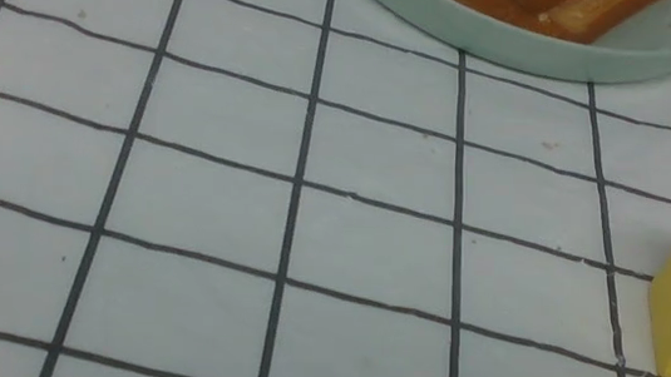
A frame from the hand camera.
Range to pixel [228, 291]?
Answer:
0.30 m.
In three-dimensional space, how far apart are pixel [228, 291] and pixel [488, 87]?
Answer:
0.15 m.
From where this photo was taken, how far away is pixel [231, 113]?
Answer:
0.36 m.
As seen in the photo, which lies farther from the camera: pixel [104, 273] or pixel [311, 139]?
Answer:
Pixel [311, 139].
